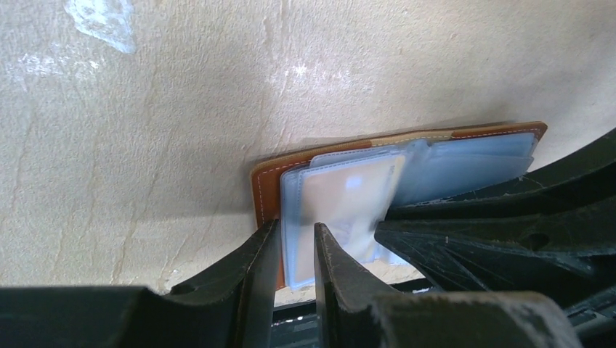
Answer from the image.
The distance between the lens and pixel (333, 165) is 14.0 cm.
In this image, the depth of pixel (601, 83) is roughly 18.0 cm.
The camera is separated from pixel (329, 77) by 12.2 cm.
For pixel (208, 111) versus pixel (33, 28), closer to the camera is pixel (33, 28).
